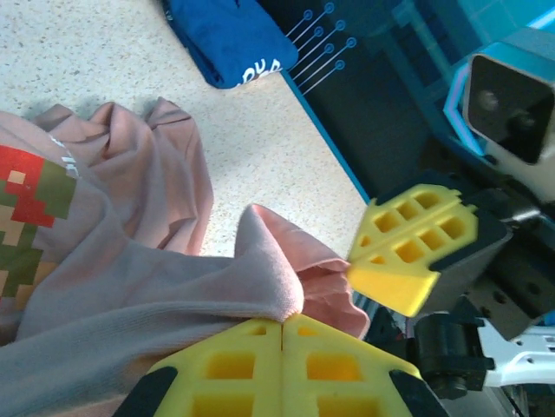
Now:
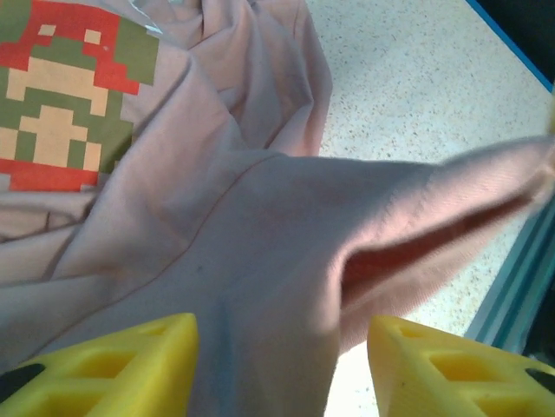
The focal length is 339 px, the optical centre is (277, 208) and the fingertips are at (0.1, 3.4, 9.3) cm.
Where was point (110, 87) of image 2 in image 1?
[27, 221]
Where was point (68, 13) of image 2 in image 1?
out of view
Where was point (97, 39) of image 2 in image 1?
[21, 179]
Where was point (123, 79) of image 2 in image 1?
[40, 214]
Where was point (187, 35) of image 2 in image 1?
[94, 154]
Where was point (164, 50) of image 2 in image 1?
[80, 189]
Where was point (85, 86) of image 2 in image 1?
[3, 220]
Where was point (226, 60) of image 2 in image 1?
[127, 176]
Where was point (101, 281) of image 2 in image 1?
out of view
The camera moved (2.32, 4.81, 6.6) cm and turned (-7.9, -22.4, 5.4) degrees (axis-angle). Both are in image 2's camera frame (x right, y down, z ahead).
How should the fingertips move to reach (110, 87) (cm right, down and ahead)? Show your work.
Match in image 1: (27, 221)
Lens distortion: small
Without the rotation = (27, 221) rotated by (7.9, 22.4, -5.4) degrees = (192, 189)
Parallax in y = 189 − 87 = 102 px
Pixels from centre = 189 − 208 = -19 px
Depth = (focal length × move down − pixels from centre × move ahead) / parallax = (339 × 4.81 − (-19) × 6.6) / 102 = (1630.59 − (-125.4)) / 102 = 1755.99 / 102 = 17.2 cm
Right of the camera = (x − centre x) × depth / focal length = (110 − 277) × 17.2 / 339 = -8.5 cm
Down from the camera = (y − centre y) × depth / focal length = (87 − 208) × 17.2 / 339 = -6.1 cm
From the fingertips = (right, down, depth) − fingertips = (-8.5, -6.1, 17.2) − (0.1, 3.4, 9.3) = (-8.6, -9.5, 7.9) cm
Is that point where the fingertips would close? no
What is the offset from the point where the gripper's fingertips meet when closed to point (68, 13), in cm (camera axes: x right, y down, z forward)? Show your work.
Match in image 1: out of view, so can't triangulate
Estimated depth ≈ 16.6 cm
Right of the camera ≈ -10.4 cm
Down from the camera ≈ -9.7 cm
From the fingertips = (right, down, depth) − fingertips = (-10.4, -9.7, 16.6) − (0.1, 3.4, 9.3) = (-10.5, -13.1, 7.3) cm
Is that point where the fingertips would close? no
